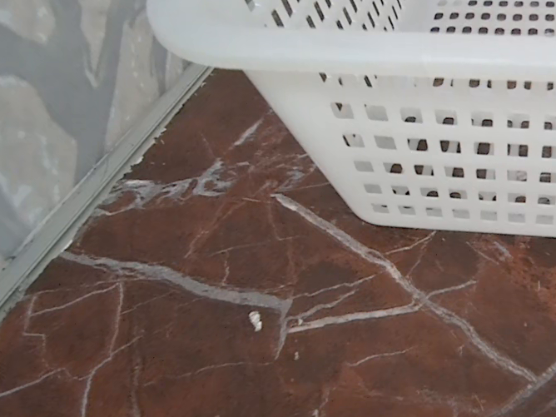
1. Check: the spot at pixel (156, 355) nearer than 300 millimetres to camera? True or false?
true
2. what is distance of the spot at pixel (57, 165) to the camera
About 382 millimetres.
3. How far back from the lens is the spot at pixel (527, 171)?
Somewhere near 167 millimetres.
4. Less than 100 millimetres between the lens and the spot at pixel (540, 356)? True or false?
false
5. Is the spot at pixel (470, 14) or is the spot at pixel (226, 206) the farther one from the camera?
My answer is the spot at pixel (470, 14).
6. Let me check the distance from the spot at pixel (156, 355) to the spot at pixel (57, 165).
Estimated: 185 millimetres.
7. Give the 3D distance separating the spot at pixel (286, 392) and the spot at pixel (470, 14).
Approximately 233 millimetres.
8. Estimate how far from the lens the spot at pixel (286, 392) is.
The camera is 203 millimetres from the spot at pixel (286, 392).
